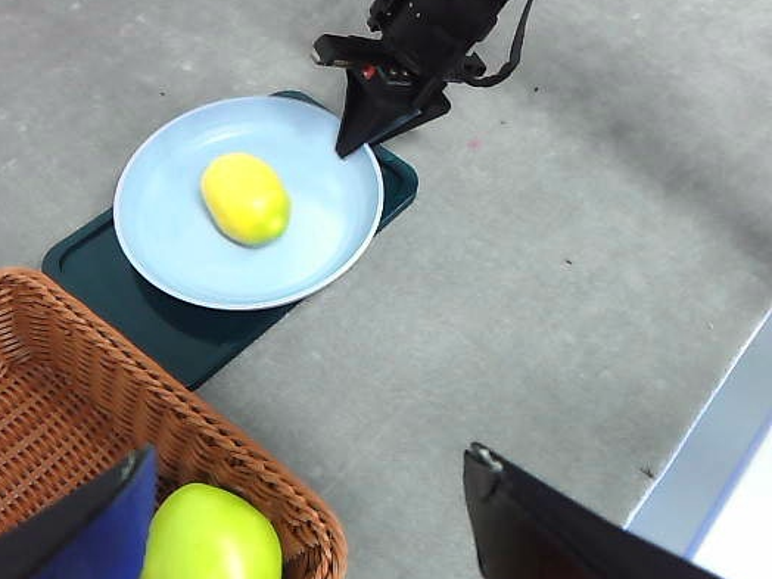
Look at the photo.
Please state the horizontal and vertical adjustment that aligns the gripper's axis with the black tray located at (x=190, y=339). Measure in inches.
left 3.3 and down 3.8
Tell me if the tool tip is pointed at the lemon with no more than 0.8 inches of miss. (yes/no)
no
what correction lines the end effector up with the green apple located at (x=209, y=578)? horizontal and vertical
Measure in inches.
left 1.8 and down 5.7
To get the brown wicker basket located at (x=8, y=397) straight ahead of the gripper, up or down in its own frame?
down
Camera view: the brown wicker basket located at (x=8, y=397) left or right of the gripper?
left
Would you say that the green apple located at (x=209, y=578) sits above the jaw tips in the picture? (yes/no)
no
